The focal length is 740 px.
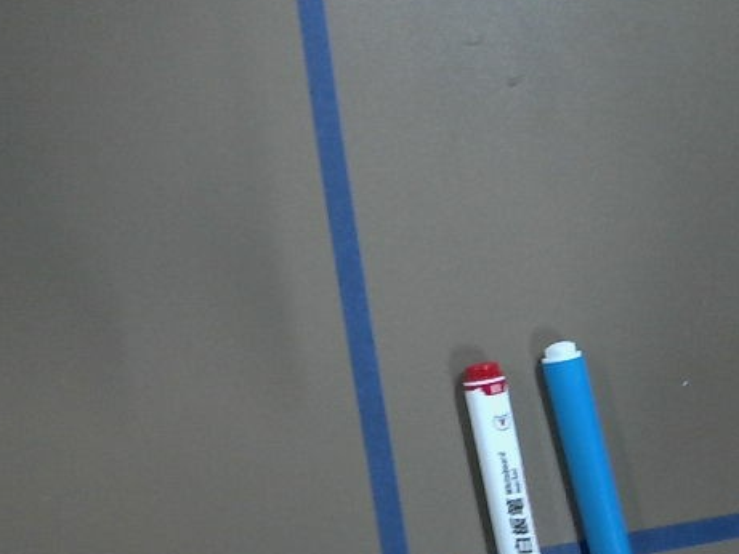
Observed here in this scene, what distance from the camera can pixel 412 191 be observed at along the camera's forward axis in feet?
0.94

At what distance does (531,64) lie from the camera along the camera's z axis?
0.29 m

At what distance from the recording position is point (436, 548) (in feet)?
0.91

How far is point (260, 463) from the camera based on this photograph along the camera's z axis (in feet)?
0.90

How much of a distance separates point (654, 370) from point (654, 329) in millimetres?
17

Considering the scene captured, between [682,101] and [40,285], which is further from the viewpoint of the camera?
[682,101]

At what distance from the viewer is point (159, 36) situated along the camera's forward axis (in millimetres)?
283

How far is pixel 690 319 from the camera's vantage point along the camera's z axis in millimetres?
293

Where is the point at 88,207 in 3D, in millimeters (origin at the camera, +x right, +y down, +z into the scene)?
(-101, -25, 276)

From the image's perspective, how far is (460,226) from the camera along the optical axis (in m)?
0.29

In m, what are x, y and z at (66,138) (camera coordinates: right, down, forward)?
(-0.109, -0.050, 0.277)

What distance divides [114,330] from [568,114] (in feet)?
0.63

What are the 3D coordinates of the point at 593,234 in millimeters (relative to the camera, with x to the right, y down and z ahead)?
(89, -17, 292)

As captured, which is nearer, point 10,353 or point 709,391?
point 10,353

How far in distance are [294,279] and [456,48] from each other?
0.11 metres

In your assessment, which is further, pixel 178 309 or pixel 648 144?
pixel 648 144

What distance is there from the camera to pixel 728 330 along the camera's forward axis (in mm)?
294

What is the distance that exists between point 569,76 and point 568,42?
0.01m

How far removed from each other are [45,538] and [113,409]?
50mm

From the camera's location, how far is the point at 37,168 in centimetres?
27.5

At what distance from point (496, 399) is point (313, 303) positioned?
0.08m
